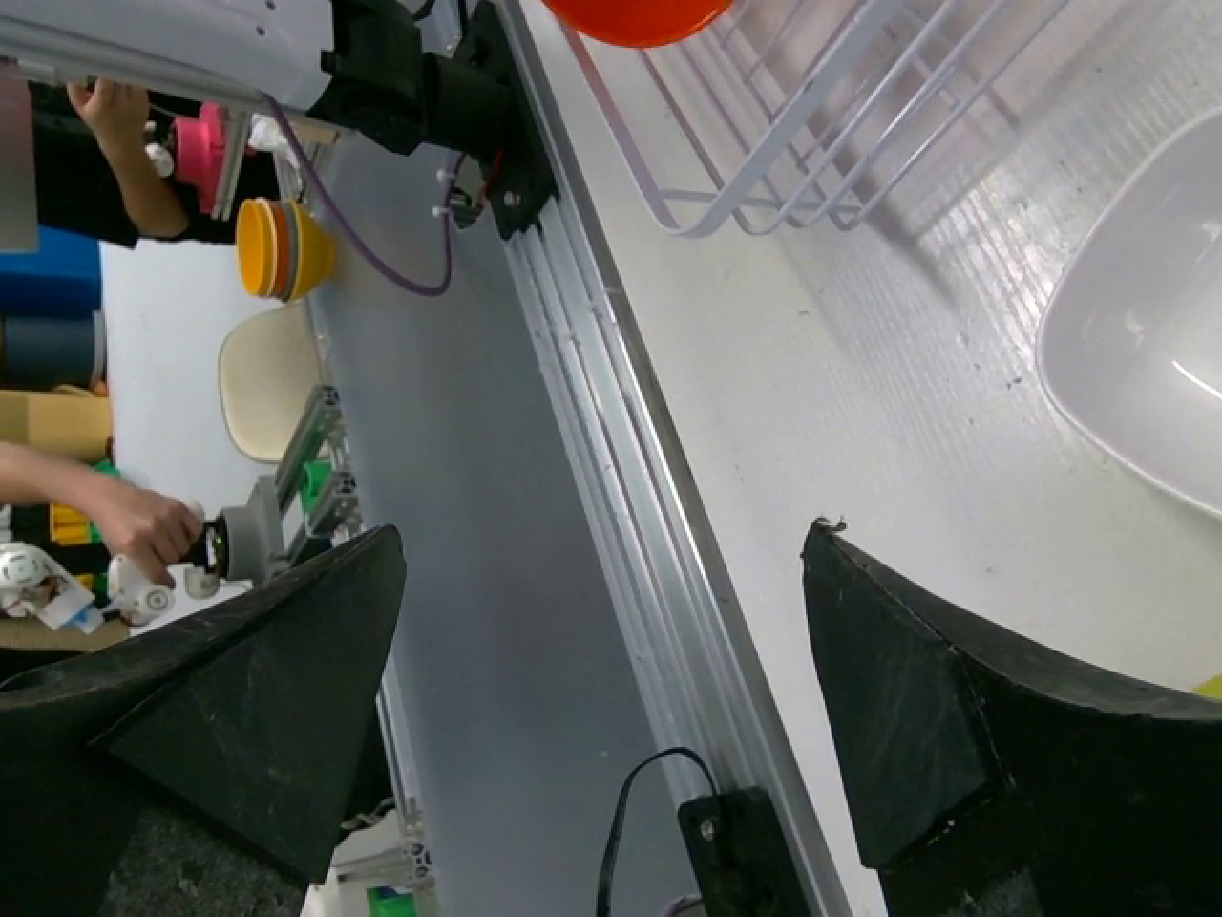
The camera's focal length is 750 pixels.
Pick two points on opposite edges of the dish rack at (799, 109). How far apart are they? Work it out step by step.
Real size ≈ 15.8 cm
Edge pixels: (607, 122), (1009, 109)
Size in pixels = √((1009 − 607)² + (122 − 109)²) = 402 px
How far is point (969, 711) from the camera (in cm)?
7.6
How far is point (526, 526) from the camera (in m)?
0.577
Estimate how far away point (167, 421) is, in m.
2.207
